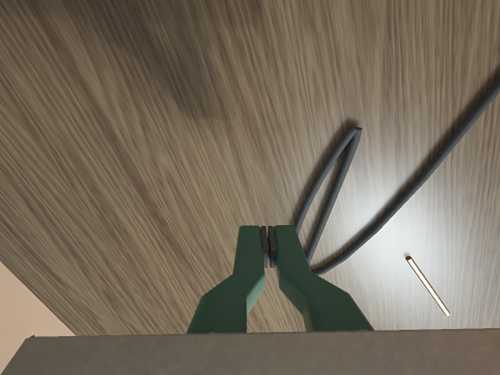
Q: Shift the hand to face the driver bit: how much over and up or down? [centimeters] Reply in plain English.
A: Adjust 11.5 centimeters right and 7.6 centimeters down.
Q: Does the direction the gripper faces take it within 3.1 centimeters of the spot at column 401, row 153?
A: nope
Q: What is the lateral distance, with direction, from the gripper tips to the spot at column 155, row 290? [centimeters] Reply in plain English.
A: Roughly 7.5 centimeters left for the spot at column 155, row 290.
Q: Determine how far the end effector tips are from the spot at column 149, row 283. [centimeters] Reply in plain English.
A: It measures 12.6 centimeters.
